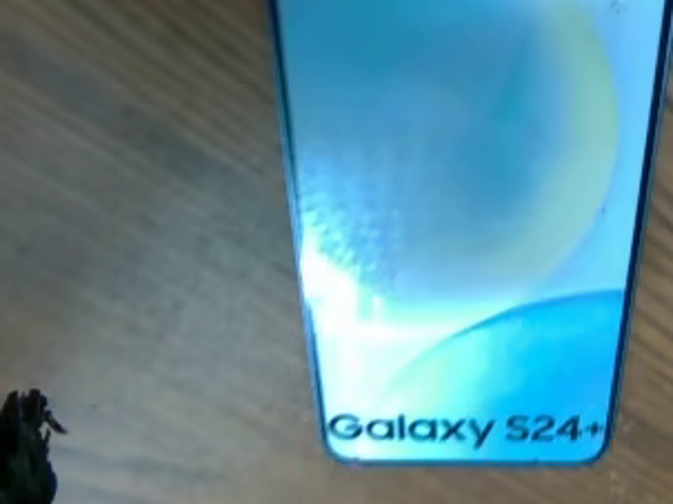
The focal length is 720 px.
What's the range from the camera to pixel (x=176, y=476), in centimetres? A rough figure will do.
22 centimetres
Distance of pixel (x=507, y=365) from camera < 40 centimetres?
yes
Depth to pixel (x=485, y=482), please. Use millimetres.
209 millimetres
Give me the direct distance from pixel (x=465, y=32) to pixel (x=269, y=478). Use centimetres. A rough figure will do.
14 centimetres
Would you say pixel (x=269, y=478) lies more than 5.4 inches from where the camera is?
yes
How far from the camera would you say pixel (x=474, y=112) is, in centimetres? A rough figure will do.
14 centimetres
